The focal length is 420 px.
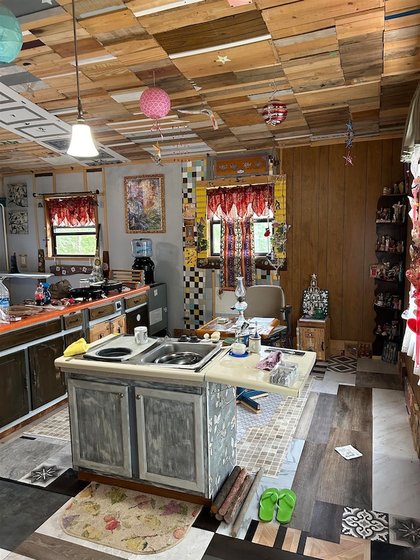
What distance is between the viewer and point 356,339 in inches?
228

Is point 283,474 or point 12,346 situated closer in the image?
point 283,474

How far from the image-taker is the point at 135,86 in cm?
429

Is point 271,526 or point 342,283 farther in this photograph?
point 342,283

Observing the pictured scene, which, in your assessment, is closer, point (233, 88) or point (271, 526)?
point (271, 526)

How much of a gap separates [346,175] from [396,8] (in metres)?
2.74

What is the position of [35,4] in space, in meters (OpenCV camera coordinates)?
(-1.30, -2.06, 3.16)

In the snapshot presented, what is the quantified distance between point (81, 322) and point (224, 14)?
327 centimetres

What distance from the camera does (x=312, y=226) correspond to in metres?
5.85

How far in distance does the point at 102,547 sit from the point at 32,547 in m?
0.42

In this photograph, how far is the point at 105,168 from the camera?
688 cm

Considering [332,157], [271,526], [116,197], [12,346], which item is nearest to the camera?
[271,526]

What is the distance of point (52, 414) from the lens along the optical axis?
4320 mm

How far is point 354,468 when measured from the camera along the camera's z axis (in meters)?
3.22

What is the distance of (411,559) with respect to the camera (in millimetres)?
2318

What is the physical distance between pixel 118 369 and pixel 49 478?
114cm

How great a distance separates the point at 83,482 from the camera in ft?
10.2

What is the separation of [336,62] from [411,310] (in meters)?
2.26

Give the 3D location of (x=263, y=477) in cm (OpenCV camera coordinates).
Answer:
(39, 144, 309)

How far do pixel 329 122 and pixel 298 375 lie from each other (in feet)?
11.8

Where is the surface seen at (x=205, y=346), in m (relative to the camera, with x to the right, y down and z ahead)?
(-0.04, 0.49, 3.13)

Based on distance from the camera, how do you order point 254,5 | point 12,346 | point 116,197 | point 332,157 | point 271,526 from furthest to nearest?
point 116,197, point 332,157, point 12,346, point 254,5, point 271,526

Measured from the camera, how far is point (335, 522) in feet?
8.59
